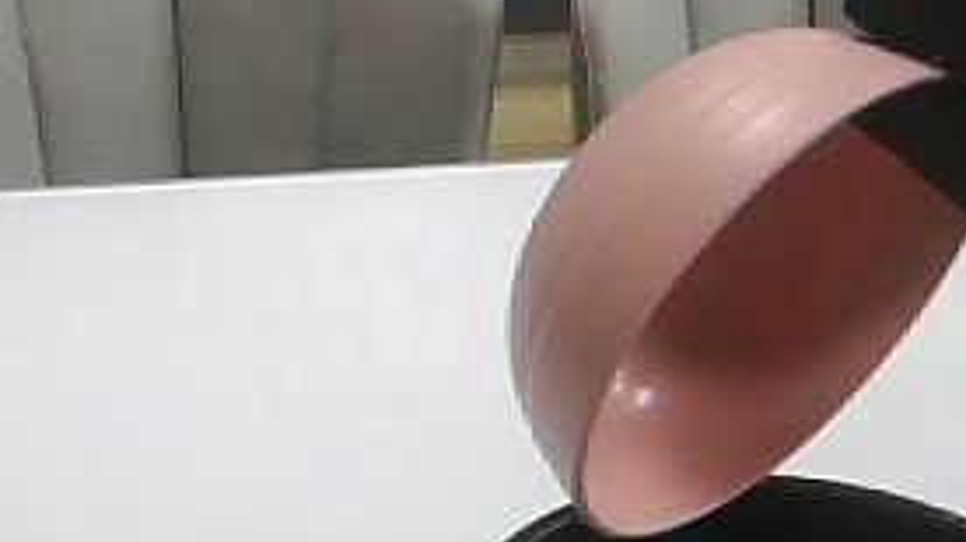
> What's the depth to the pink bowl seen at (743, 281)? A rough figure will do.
44 cm
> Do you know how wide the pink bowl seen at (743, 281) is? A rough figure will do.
11 cm
